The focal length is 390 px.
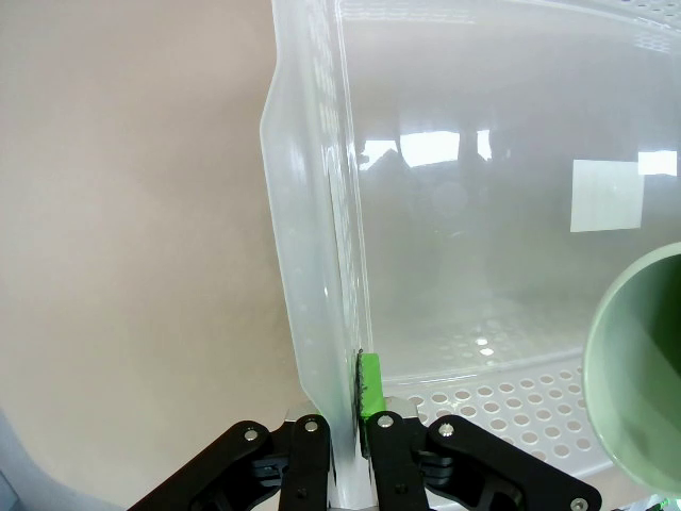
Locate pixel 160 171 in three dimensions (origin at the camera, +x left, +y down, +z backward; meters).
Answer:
(0.095, -0.047, -0.185)

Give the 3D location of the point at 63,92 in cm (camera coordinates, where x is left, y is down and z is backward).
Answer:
(16.6, -10.1, -17.2)

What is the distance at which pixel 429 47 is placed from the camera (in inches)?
6.47

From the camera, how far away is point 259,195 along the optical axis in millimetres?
184

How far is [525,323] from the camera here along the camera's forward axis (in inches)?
8.35

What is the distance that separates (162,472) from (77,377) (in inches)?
4.16

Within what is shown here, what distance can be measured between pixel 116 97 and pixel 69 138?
0.044m

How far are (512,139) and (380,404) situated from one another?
0.146 meters

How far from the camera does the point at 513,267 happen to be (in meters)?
0.202

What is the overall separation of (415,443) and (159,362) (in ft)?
0.627

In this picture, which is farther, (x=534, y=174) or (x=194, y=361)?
(x=194, y=361)

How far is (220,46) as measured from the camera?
0.161 metres

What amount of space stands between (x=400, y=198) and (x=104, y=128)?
16.8 cm

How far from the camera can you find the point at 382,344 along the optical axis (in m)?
0.218

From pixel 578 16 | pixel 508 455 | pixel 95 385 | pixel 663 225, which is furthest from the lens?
pixel 95 385

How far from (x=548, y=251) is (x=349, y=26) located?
16.1cm

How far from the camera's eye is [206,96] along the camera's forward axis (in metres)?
0.170

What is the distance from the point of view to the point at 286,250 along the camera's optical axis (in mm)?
95

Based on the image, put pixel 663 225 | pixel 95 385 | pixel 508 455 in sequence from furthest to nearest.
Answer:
pixel 95 385, pixel 663 225, pixel 508 455

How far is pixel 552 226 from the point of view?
192mm

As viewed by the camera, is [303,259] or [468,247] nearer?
[303,259]

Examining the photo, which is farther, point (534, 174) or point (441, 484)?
point (534, 174)

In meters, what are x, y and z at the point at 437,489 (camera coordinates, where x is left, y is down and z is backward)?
(-0.027, 0.062, -0.090)
